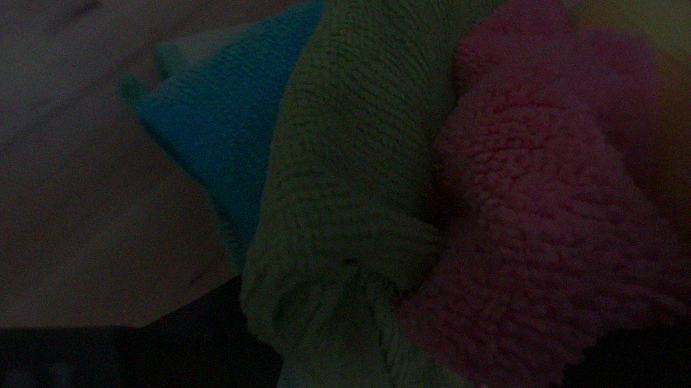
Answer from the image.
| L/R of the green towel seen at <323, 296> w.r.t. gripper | Left |
